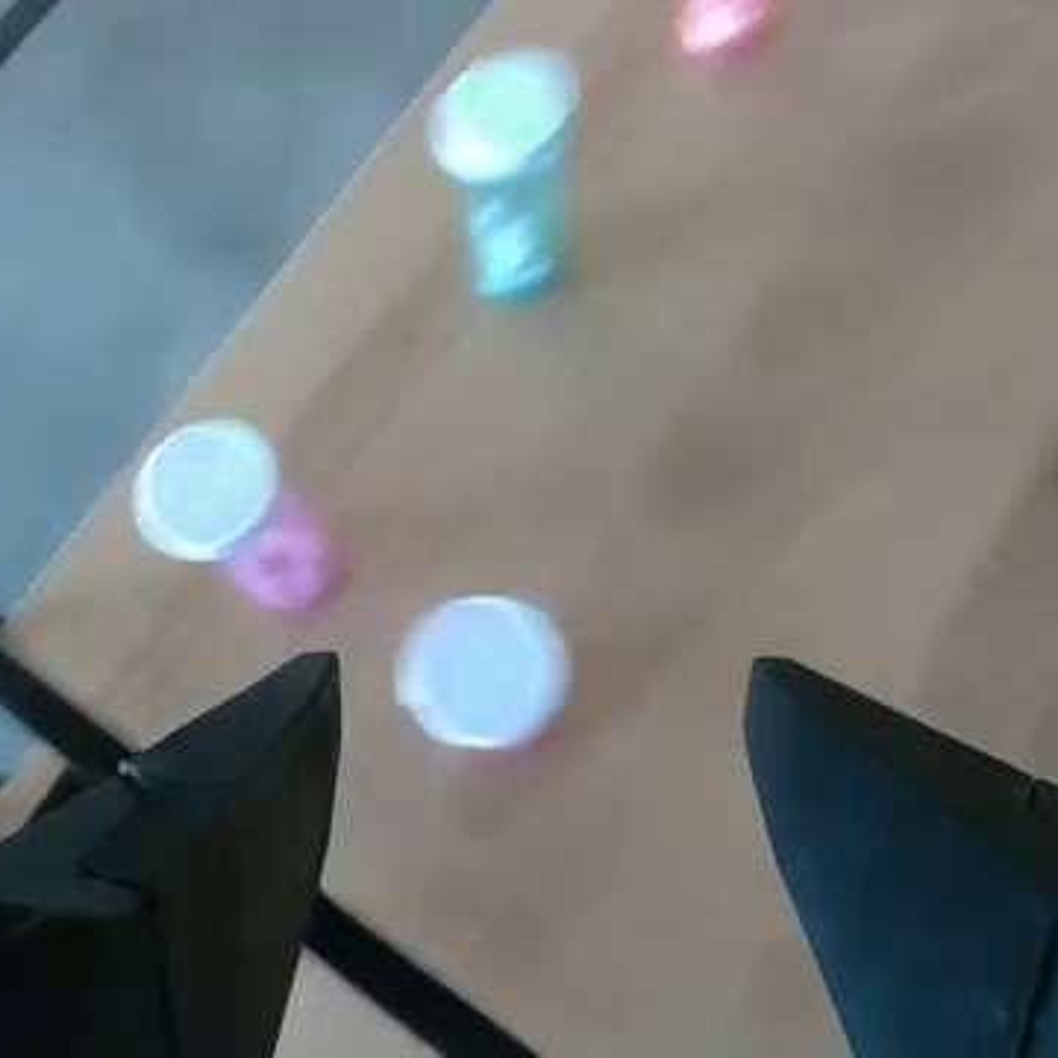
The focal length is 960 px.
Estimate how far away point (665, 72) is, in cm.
27.0
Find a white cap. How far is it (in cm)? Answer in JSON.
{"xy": [480, 677], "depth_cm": 16.5}
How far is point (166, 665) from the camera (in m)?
0.23
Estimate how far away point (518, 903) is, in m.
0.21
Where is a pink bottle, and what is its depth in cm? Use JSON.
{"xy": [218, 512], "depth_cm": 17.9}
